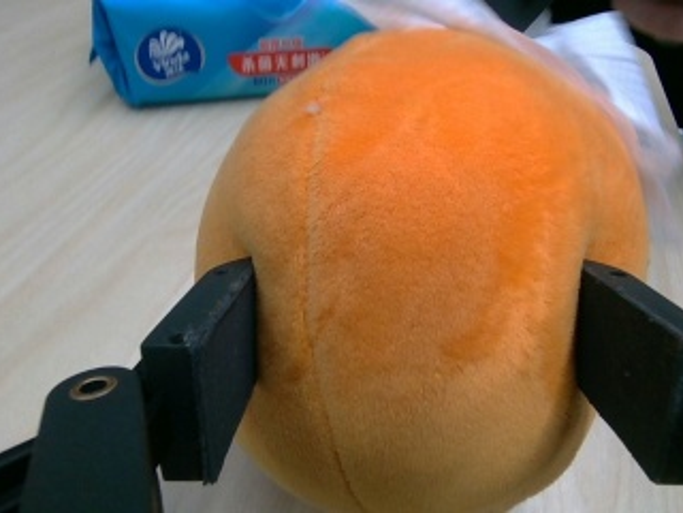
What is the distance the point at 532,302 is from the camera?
7.6cm

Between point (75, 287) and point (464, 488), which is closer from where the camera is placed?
point (464, 488)

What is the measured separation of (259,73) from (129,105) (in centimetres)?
8.1

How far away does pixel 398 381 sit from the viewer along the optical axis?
2.93 inches

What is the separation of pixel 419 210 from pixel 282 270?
25 mm

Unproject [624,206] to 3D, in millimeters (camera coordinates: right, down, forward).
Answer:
(59, -11, 93)

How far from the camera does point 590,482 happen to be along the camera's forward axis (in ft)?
0.448

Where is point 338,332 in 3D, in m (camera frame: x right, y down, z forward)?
(0.000, 0.012, 0.076)

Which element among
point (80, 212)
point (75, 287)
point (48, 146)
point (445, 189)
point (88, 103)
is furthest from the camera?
point (88, 103)

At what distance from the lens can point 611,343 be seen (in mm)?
75

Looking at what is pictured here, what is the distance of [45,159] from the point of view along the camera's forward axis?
0.811 ft

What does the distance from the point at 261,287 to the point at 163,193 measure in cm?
16.6

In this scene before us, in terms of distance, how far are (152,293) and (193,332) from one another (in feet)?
0.440

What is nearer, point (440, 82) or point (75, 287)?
point (440, 82)

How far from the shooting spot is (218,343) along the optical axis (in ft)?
0.227

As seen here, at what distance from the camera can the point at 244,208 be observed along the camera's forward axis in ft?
0.287

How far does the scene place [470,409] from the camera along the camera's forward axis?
0.074m

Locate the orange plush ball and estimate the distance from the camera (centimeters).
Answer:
(421, 266), 7.5 centimeters
